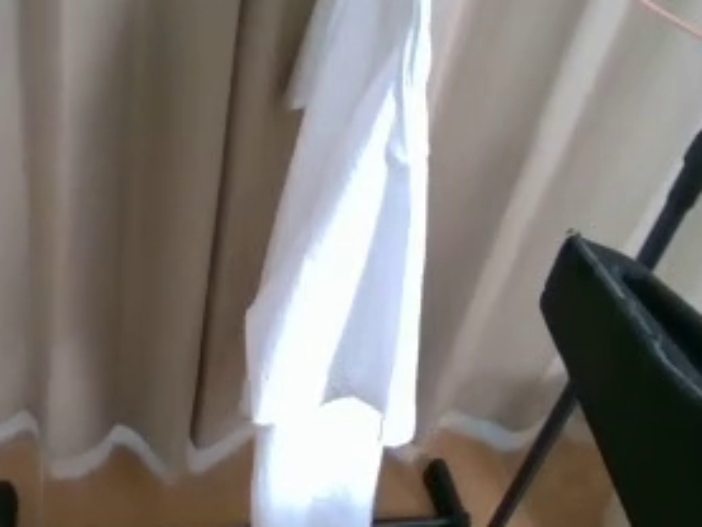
Less than 2000 mm between the lens and the point at 224,469? yep
Between the point at 343,523 and the point at 198,507, which is at greater depth? the point at 198,507
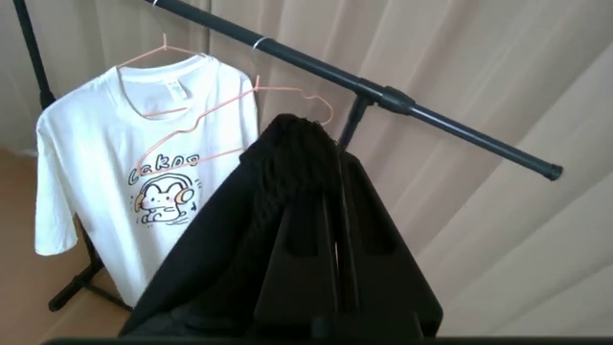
Less than 2000 mm between the lens and the point at 439,229? yep
Between the point at 401,112 and the point at 384,133, which is at greater depth? the point at 384,133
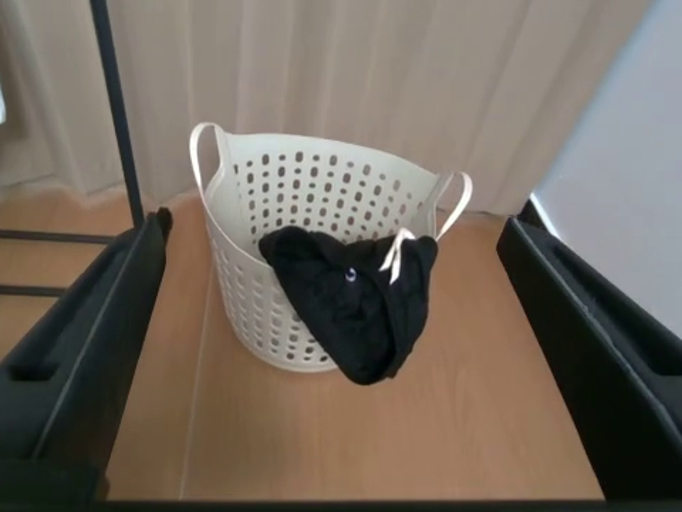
Less than 300 mm between the lens and the point at 215,472? nope
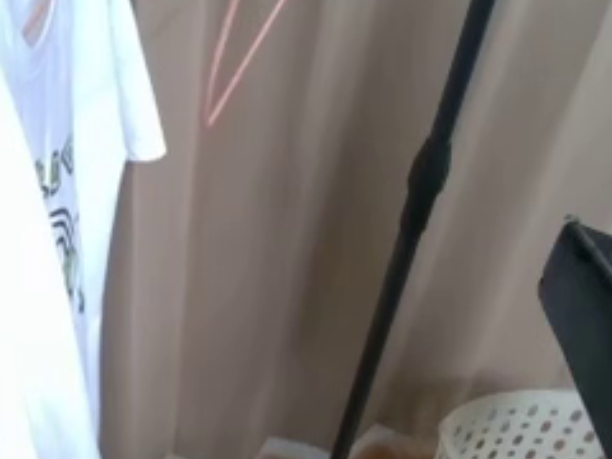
Less than 1900 mm between the lens and the point at 391,113? yep
